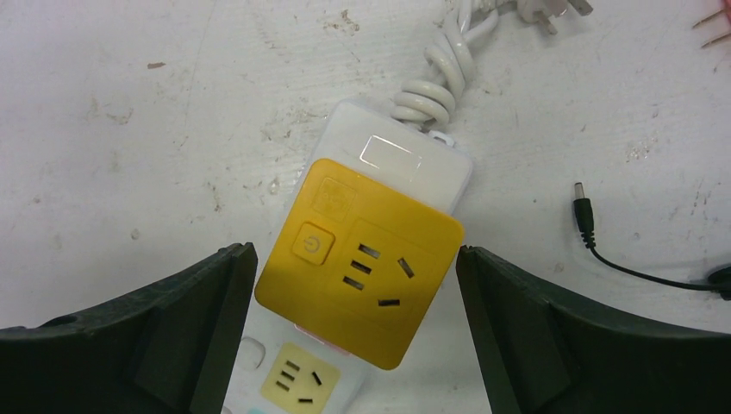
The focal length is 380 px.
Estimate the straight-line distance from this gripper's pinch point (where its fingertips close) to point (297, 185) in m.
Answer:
0.083

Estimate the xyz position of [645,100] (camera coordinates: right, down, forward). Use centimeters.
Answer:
(15.3, -5.7, 19.9)

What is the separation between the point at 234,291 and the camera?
12.7 centimetres

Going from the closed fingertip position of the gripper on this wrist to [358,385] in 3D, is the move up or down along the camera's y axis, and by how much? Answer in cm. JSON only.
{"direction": "down", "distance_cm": 7.6}

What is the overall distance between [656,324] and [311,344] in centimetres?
15.7

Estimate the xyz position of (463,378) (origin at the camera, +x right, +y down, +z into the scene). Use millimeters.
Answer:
(58, 98, 213)

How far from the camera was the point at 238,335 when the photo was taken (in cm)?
13.1

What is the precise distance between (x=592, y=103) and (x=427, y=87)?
0.314 ft

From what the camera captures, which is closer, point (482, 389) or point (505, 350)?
point (505, 350)

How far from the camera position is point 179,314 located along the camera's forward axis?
0.292ft

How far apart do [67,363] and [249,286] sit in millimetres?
88

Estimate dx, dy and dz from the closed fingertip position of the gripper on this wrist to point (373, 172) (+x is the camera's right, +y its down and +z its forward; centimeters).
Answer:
(0.9, -3.5, 4.0)

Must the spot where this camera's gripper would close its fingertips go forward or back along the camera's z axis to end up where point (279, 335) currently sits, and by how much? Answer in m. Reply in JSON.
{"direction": "forward", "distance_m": 0.048}

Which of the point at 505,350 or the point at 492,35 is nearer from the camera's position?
the point at 505,350

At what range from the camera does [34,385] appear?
53 mm

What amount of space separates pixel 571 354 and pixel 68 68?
0.320 metres

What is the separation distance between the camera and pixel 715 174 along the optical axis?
195 mm

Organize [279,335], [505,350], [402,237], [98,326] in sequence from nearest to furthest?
[98,326] < [505,350] < [402,237] < [279,335]

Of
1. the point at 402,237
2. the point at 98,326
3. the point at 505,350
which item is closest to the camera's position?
the point at 98,326

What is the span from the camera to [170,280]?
0.332 ft

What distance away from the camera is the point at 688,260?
7.75 inches

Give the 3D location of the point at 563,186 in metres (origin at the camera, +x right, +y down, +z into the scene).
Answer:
(0.111, -0.011, 0.206)

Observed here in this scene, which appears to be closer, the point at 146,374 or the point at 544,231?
the point at 146,374

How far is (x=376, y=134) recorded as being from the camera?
0.189 m

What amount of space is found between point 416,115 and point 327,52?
7.4cm

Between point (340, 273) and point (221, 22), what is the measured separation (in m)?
0.190

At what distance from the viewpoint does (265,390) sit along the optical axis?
0.198 meters
